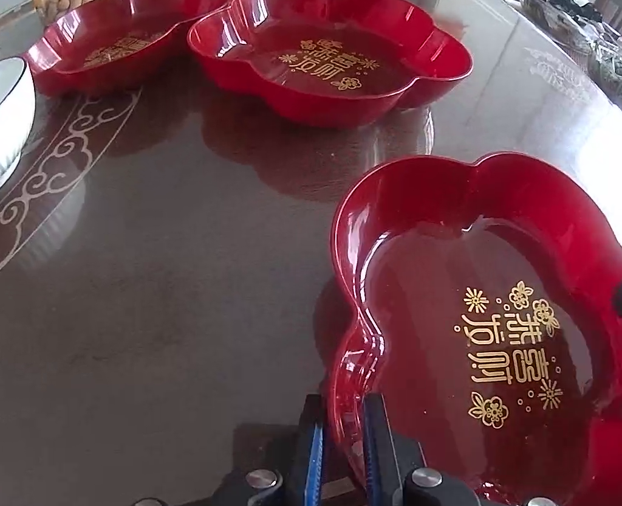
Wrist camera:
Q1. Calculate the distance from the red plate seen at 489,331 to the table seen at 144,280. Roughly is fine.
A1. about 16 cm

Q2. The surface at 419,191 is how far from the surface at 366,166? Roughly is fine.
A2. about 5 cm

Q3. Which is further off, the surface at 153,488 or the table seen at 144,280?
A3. the table seen at 144,280

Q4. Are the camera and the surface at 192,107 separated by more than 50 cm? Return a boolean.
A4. false

